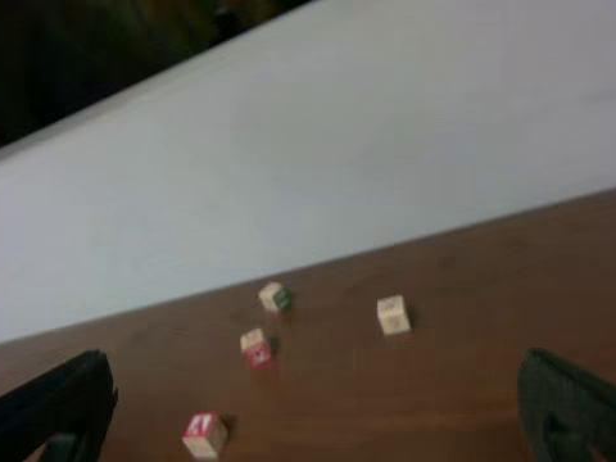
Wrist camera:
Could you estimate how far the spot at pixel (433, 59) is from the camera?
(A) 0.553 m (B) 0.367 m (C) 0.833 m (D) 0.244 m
A
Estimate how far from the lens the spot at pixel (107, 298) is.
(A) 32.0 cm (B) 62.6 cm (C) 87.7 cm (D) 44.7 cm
C
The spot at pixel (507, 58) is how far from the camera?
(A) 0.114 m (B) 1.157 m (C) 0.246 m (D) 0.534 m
D
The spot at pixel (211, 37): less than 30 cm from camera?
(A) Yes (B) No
B
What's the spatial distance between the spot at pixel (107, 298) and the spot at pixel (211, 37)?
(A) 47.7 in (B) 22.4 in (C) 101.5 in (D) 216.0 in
B
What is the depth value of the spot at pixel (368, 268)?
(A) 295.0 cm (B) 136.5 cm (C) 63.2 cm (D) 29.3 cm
C
